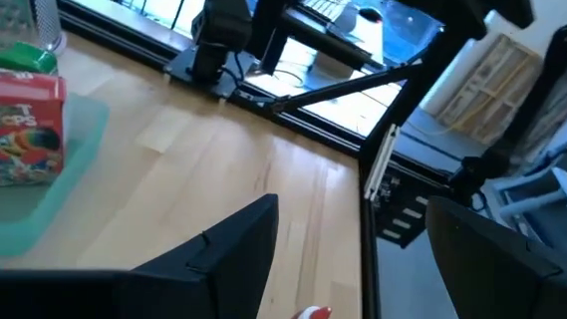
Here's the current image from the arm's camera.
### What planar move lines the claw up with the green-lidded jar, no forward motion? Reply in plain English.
303 mm to the left and 36 mm up.

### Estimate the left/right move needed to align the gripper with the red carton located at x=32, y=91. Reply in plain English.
276 mm to the left to line up with the red carton.

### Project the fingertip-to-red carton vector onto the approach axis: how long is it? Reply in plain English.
Roughly 196 mm ahead of the tips.

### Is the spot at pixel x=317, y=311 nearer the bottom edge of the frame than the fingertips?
Yes.

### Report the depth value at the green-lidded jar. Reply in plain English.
Roughly 313 mm from the viewpoint.

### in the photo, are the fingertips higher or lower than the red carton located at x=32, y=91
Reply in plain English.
The fingertips are lower in the photo.

